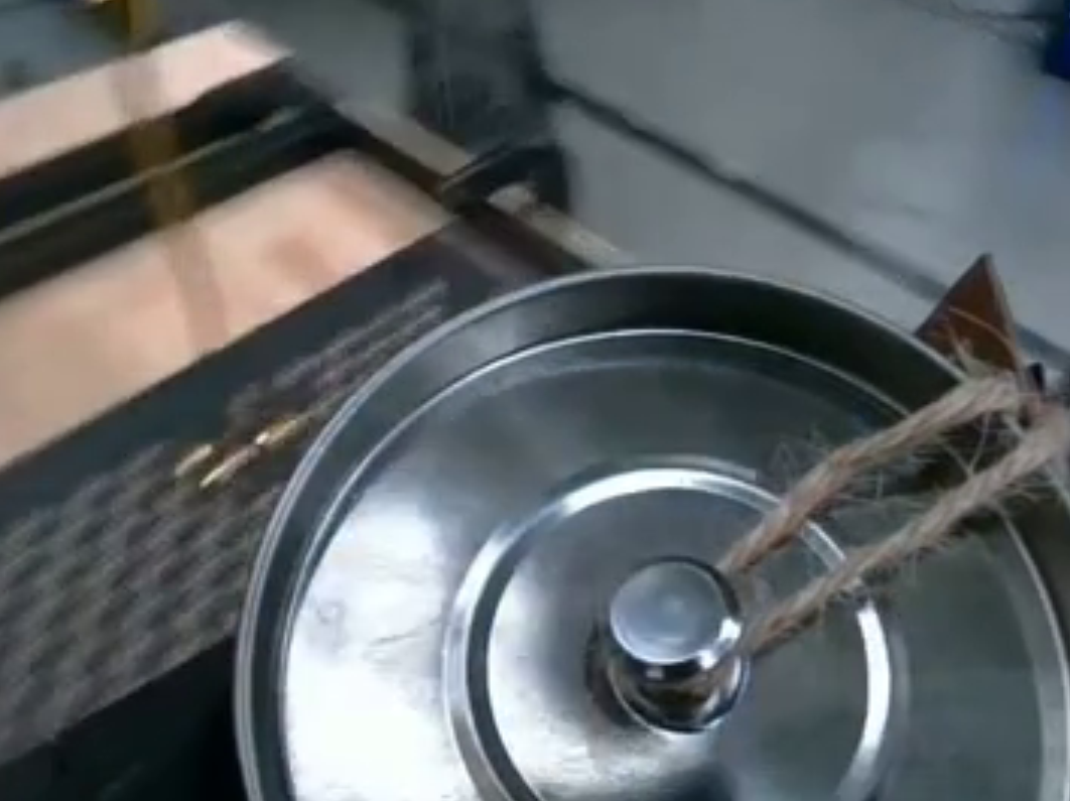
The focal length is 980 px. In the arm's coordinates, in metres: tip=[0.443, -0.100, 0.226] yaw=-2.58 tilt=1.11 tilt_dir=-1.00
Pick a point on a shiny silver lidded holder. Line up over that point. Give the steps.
Shiny silver lidded holder: at (672, 648)
Where the gripper would land: (675, 652)
Gap right in the image ~ -0.002 m
Gap up in the image ~ -0.016 m
Image right, in the arm's axes = (cos(yaw), sin(yaw)) = (cos(-2.58), sin(-2.58)) = (-0.846, -0.533)
Image up, in the arm's axes = (-sin(yaw), cos(yaw)) = (0.533, -0.846)
Move = gap right * image right + gap up * image up = -0.002 * (-0.846, -0.533) + (-0.016) * (0.533, -0.846) = (-0.007, 0.015) m
New position = tip + move = (0.443, -0.100) + (-0.007, 0.015) = (0.436, -0.085) m
Length of the move = sqrt((-0.007)**2 + 0.015**2) = 0.017 m
Lined up already (within 0.02 m)? 0.017 < 0.02, so yes
